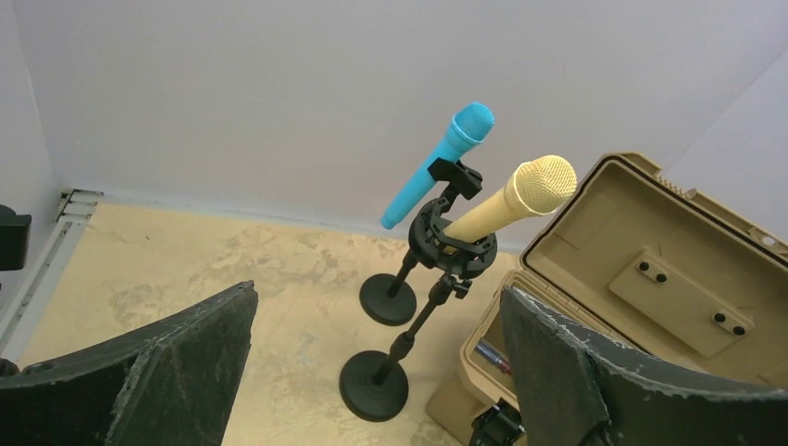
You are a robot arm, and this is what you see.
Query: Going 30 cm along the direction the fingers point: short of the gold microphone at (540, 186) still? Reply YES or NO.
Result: NO
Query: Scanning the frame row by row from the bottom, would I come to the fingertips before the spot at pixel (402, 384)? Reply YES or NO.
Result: NO.
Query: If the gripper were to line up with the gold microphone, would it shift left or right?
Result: The gold microphone? right.
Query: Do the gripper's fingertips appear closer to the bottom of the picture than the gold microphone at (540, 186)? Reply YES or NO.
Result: YES.
